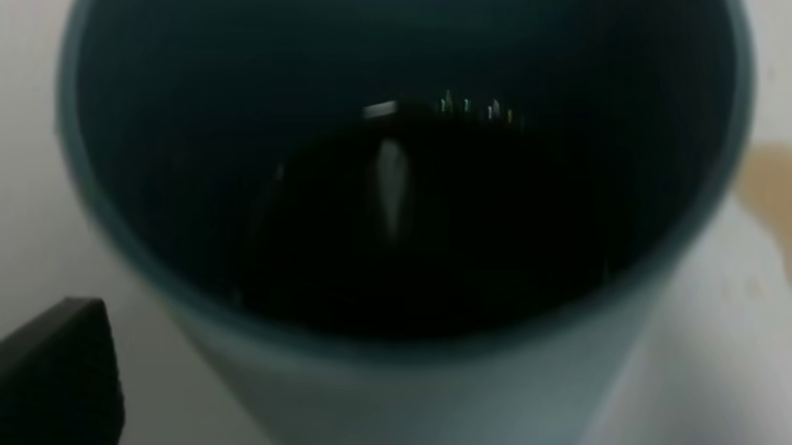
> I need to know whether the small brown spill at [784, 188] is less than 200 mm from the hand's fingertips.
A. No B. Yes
B
